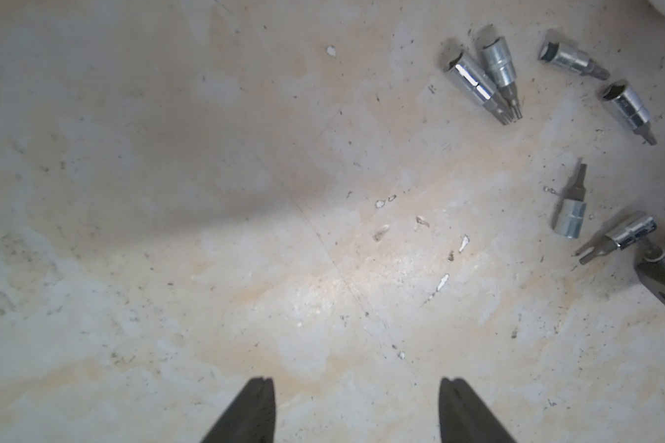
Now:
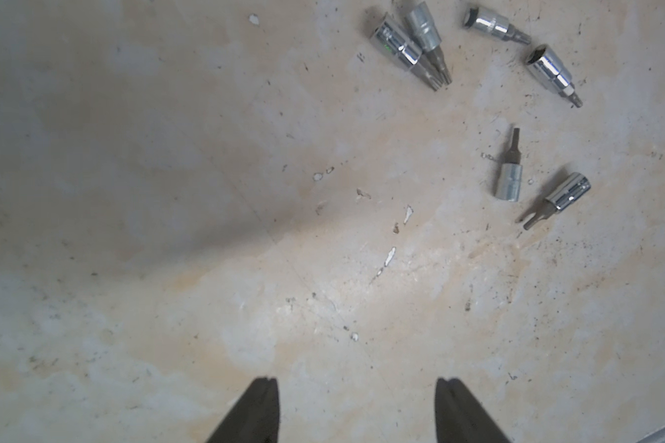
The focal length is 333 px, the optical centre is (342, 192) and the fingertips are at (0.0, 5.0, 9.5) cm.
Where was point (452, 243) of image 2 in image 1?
[505, 273]
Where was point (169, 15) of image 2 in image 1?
[252, 46]
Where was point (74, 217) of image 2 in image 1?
[156, 232]
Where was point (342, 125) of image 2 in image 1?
[408, 155]
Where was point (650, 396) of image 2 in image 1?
out of view
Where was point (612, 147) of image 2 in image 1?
out of view
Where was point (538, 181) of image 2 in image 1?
[600, 216]
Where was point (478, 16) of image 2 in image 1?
[558, 51]
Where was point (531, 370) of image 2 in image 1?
[570, 398]
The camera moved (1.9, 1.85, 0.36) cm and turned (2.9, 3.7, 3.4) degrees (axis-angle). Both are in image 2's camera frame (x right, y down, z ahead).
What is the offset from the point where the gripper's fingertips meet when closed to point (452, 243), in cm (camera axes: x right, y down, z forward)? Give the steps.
In image 1: (505, 273)
Lens distortion: small
With the camera's turn undone = (505, 273) rotated by (-2.9, -3.7, -3.4) degrees = (486, 279)
Disparity in y = 279 - 243 = 36 px
Pixels from centre = 279 - 192 = 87 px
Depth = (focal length × move down - pixels from centre × move ahead) / disparity = (333 × 1.85 - 87 × 0.36) / 36 = (616.05 - 31.32) / 36 = 584.73 / 36 = 16.2 cm
Right of the camera ≈ 5.3 cm
Down from the camera ≈ 2.3 cm
From the fingertips = (right, down, depth) - fingertips = (5.3, 2.3, 16.2) - (0.0, 5.0, 9.5) = (5.3, -2.7, 6.7) cm
Would the fingertips close on that exact spot? no
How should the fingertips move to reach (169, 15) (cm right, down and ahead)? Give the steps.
In image 1: (252, 46)
Lens distortion: small
With the camera's turn undone = (252, 46) rotated by (-2.9, -3.7, -3.4) degrees = (223, 69)
Disparity in x = 223 - 169 = 54 px
Pixels from centre = 223 - 342 = -119 px
Depth = (focal length × move right - pixels from centre × move ahead) / disparity = (333 × 1.9 - (-119) × 0.36) / 54 = (632.7 - (-42.84)) / 54 = 675.54 / 54 = 12.5 cm
Right of the camera ≈ -6.5 cm
Down from the camera ≈ -6.3 cm
From the fingertips = (right, down, depth) - fingertips = (-6.5, -6.3, 12.5) - (0.0, 5.0, 9.5) = (-6.5, -11.3, 3.0) cm
Would the fingertips close on that exact spot? no
